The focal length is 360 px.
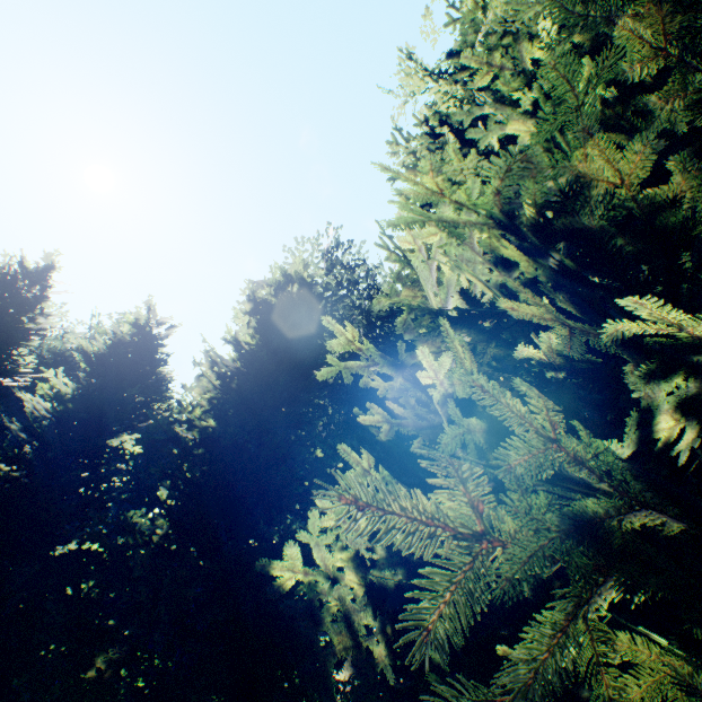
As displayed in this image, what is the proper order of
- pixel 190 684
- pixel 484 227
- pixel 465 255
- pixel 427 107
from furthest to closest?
pixel 427 107, pixel 190 684, pixel 465 255, pixel 484 227

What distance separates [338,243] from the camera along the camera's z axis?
2425cm

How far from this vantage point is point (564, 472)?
2765 millimetres

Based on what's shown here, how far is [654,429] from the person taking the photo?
2.32m

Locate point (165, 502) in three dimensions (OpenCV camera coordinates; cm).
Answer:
(-519, 424, 1010)

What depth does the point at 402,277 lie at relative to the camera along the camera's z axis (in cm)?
909

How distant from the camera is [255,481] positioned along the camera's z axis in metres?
9.57

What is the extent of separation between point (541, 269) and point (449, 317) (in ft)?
5.74

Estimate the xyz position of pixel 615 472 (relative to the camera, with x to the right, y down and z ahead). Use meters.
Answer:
(1.47, 0.67, 2.02)

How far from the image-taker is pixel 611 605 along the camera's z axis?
3.37m

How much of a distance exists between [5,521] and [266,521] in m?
6.26

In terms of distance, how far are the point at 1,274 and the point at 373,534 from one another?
17104 mm

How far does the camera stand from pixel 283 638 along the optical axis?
779 cm

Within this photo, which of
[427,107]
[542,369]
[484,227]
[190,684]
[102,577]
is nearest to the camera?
[484,227]

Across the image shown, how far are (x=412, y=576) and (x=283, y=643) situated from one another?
5562 mm

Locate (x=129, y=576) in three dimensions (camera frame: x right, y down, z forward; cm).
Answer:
(-451, 457, 735)

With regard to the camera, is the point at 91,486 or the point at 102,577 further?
the point at 91,486

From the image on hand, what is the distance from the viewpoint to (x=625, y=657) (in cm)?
166

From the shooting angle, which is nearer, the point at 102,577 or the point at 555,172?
the point at 555,172

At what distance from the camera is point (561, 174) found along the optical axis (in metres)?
3.25

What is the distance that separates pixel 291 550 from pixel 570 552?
155 inches

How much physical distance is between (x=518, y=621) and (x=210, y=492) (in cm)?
768

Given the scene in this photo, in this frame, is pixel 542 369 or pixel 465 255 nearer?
pixel 542 369
